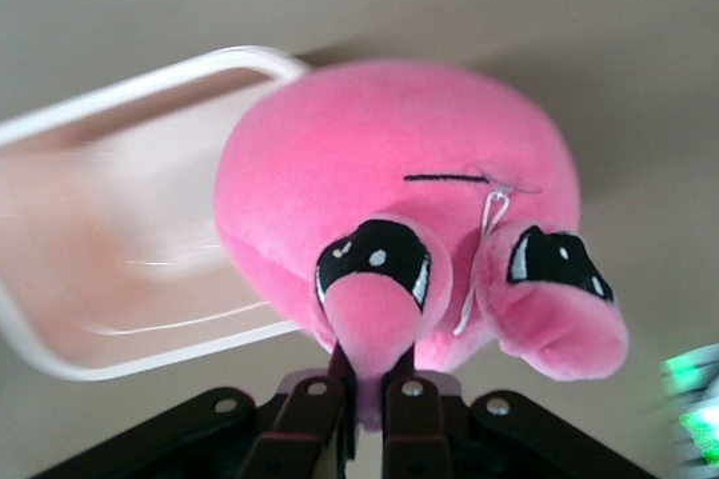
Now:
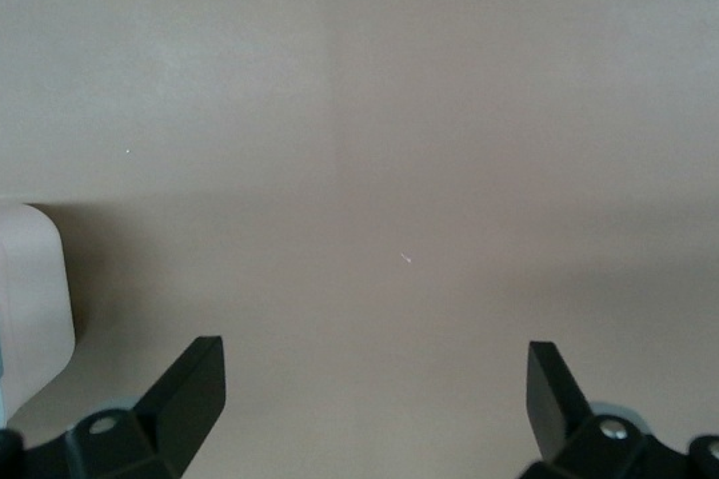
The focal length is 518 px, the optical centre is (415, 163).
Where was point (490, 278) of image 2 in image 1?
out of view
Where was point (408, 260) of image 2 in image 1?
[697, 10]
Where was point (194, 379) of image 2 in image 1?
on the gripper
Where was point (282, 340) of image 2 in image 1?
[570, 131]
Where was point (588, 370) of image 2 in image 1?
out of view
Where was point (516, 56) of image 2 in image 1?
out of view
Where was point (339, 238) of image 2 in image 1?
[618, 3]
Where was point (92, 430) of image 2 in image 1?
on the gripper
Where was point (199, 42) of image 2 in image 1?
out of view
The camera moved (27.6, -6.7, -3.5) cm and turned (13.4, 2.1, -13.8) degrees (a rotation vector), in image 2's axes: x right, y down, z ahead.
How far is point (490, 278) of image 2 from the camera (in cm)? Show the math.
Same point in image 1: out of view, so can't triangulate
Depth by eye ~ 55.6 cm
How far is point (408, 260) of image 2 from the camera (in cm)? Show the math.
Same point in image 1: (697, 10)
Lens distortion: small
Corrected for the turn = (697, 10) rotated by (-13.4, -2.1, 13.8) degrees = (679, 201)
Shift in x = 679 - 408 = 271 px
Pixels from centre = 679 - 415 = 264 px
Depth = (focal length * move right - pixels from centre * move ahead) / shift = (518 * 27.6 - 264 * (-3.5)) / 271 = (14296.8 - (-924)) / 271 = 15220.8 / 271 = 56.2 cm
